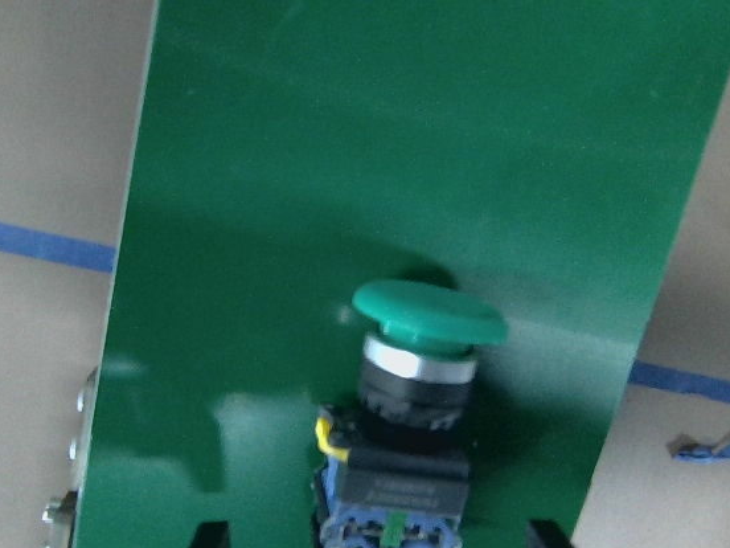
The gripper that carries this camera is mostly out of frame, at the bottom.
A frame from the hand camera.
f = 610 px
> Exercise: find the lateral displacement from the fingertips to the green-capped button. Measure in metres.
0.01 m to the right.
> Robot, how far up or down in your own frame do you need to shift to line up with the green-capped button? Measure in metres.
0.06 m up.
